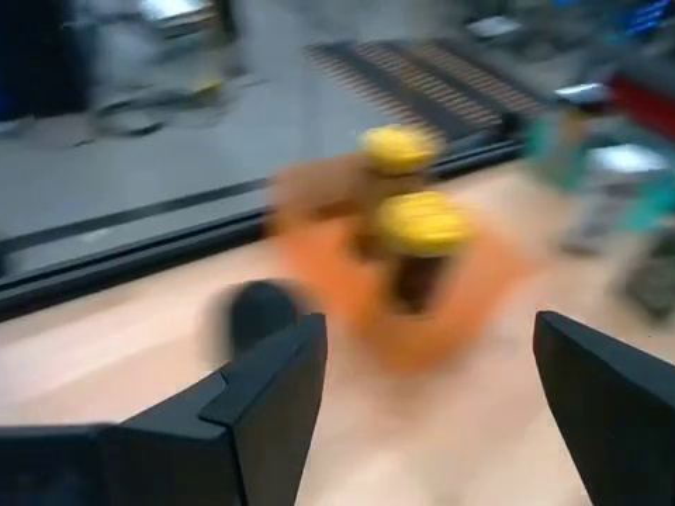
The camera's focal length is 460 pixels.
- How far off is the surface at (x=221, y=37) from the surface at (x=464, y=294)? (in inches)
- They're about 118.2in apart.
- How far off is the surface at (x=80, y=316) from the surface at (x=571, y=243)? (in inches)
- They're about 17.3in apart.
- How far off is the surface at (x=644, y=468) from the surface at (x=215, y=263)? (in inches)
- They're about 13.6in apart.
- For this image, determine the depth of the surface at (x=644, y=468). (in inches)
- Close to 2.5in.
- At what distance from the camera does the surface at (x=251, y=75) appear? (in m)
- Roughly 2.689m.
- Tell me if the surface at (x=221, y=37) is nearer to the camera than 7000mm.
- Yes
